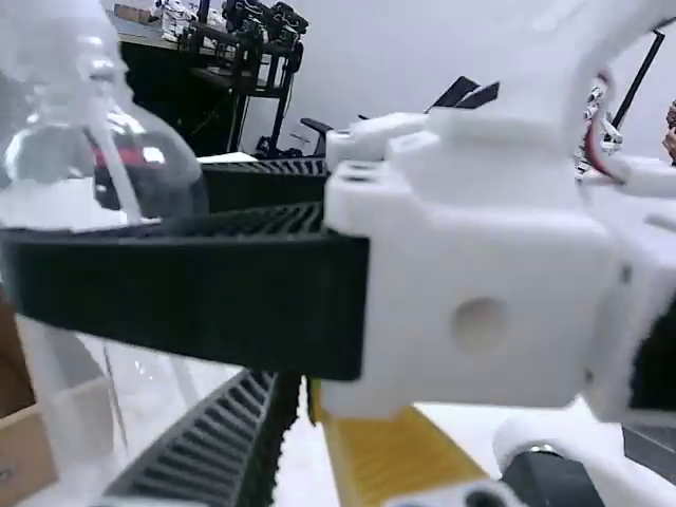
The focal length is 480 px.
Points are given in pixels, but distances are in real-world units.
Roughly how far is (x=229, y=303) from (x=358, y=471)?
3.9 centimetres

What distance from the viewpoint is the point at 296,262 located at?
77 mm

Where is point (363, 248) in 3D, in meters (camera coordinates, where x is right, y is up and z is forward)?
(0.004, 0.001, 0.076)

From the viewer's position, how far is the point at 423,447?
0.09 meters

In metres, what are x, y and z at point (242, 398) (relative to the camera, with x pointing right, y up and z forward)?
(-0.021, -0.031, 0.103)

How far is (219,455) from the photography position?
0.09 metres

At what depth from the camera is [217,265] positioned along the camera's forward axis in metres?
0.08

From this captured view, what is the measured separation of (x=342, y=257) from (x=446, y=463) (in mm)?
45

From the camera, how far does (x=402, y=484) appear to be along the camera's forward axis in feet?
0.28

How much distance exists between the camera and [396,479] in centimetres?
8.6

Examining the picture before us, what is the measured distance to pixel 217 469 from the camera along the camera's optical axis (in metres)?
0.09

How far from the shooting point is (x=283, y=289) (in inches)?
3.07

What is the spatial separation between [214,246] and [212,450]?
4.0 centimetres

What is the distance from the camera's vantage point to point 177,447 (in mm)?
89

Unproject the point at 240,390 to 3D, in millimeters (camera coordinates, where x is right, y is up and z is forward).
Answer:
(-22, -30, 105)
